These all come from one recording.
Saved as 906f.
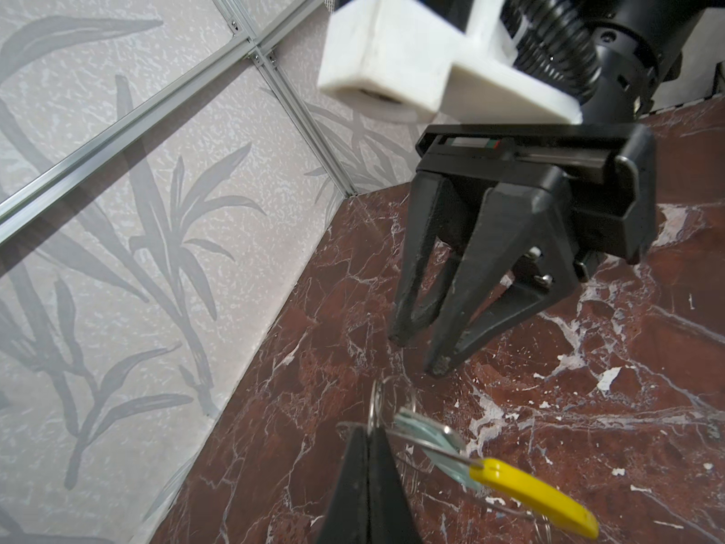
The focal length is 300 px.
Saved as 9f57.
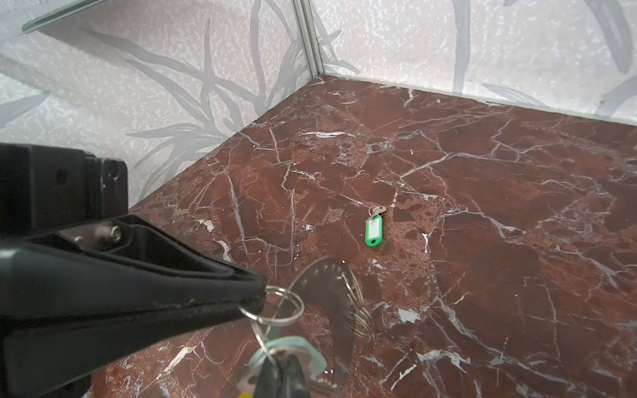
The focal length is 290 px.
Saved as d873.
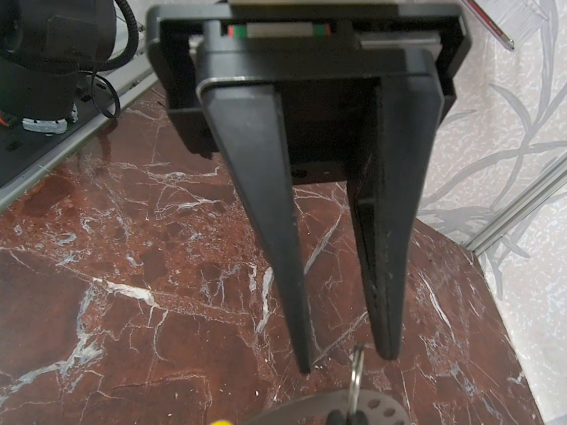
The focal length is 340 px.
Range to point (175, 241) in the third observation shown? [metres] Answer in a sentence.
I'd say 0.37 m.
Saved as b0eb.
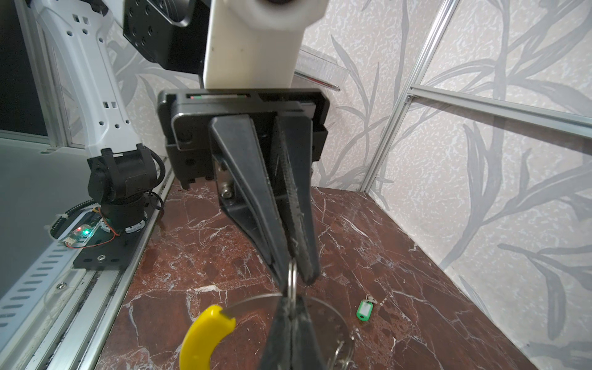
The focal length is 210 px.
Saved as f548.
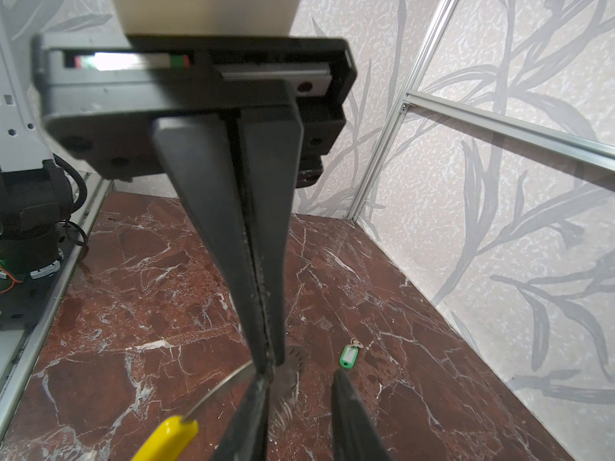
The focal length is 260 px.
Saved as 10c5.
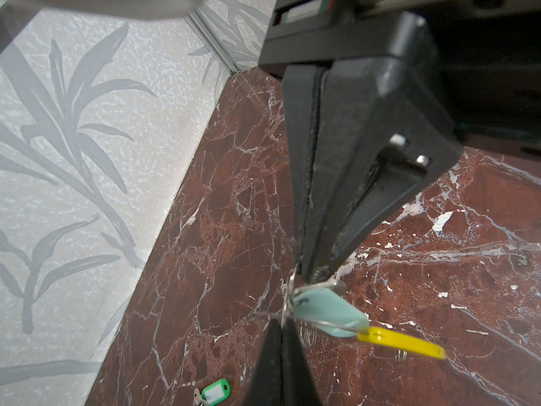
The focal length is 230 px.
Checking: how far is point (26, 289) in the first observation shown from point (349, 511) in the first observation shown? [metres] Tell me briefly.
Around 0.56 m, point to point.
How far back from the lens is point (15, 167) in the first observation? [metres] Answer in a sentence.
Its depth is about 0.41 m.
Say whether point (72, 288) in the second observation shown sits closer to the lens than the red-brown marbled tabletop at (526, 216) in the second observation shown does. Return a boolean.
true
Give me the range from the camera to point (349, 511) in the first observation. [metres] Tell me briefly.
Close to 0.06 m.
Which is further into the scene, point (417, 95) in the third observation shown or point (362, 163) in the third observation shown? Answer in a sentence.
Point (362, 163) in the third observation shown lies farther out.
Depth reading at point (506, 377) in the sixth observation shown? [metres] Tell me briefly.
0.18 m from the camera.
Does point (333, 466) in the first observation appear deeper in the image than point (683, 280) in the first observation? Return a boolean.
true
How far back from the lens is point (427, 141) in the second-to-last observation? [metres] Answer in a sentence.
It's 0.73 m away.
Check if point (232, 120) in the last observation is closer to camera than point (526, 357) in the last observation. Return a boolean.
false
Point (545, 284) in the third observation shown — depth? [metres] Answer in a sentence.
The camera is 0.58 m from point (545, 284) in the third observation shown.
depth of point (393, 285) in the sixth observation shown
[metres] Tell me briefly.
Depth: 0.25 m.
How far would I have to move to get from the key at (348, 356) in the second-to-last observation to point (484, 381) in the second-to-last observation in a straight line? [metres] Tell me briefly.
0.28 m or so.
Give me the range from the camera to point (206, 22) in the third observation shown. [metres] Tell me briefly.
Around 0.11 m.
